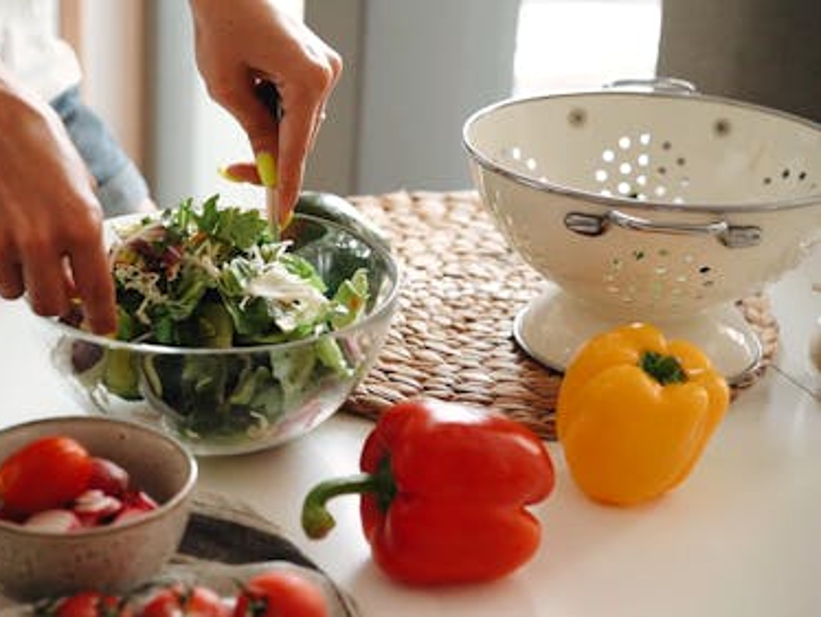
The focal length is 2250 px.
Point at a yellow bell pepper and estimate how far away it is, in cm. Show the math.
Position in the image: (637, 413)
Endpoints: (591, 497), (677, 341)
Size in pixels = sqrt((677 - 591)^2 + (497 - 341)^2) = 178 px
Actual size: about 10.5 cm
Depth = focal length * actual size / size in pixels = 2250 * 10.5 / 178 = 132.7 cm
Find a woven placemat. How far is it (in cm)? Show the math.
Position in the image: (473, 315)
Endpoints: (402, 293), (749, 385)
Size in pixels = sqrt((749 - 402)^2 + (385 - 293)^2) = 359 px
Actual size: about 25.3 cm
Depth = focal length * actual size / size in pixels = 2250 * 25.3 / 359 = 158.6 cm
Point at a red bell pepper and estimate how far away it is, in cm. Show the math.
Position in the image: (444, 492)
Endpoints: (304, 506), (552, 484)
Size in pixels = sqrt((552 - 304)^2 + (506 - 484)^2) = 249 px
Actual size: about 13.7 cm
Depth = focal length * actual size / size in pixels = 2250 * 13.7 / 249 = 123.8 cm
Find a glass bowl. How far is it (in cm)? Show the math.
Position in the image: (240, 374)
Endpoints: (86, 409), (394, 312)
Size in pixels = sqrt((394 - 86)^2 + (409 - 312)^2) = 323 px
Actual size: about 18.9 cm
Depth = focal length * actual size / size in pixels = 2250 * 18.9 / 323 = 131.7 cm
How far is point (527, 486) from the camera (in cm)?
124.9
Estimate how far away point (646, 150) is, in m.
1.61
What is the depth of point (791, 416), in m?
1.46
